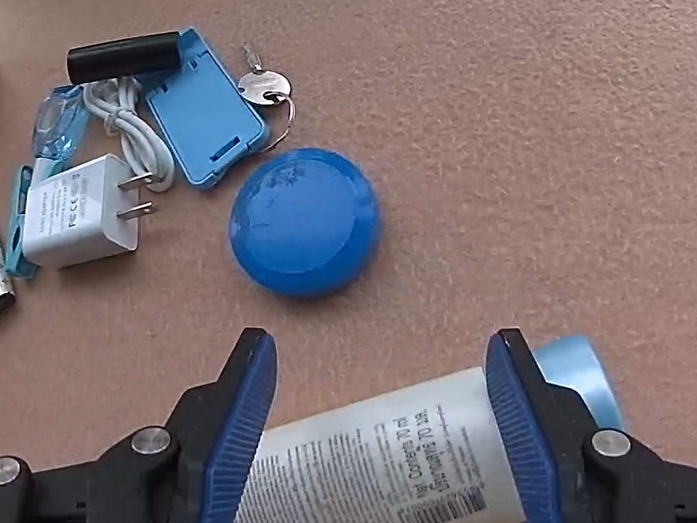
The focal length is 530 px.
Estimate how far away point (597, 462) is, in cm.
6.9
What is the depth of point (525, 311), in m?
0.154
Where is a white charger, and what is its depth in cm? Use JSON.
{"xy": [81, 224], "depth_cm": 17.1}
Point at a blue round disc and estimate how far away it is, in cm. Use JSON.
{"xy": [306, 222], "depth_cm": 16.4}
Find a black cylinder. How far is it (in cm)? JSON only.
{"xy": [123, 60], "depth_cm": 20.0}
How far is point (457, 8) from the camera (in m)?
0.203
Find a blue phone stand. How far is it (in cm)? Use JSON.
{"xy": [208, 118], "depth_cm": 19.8}
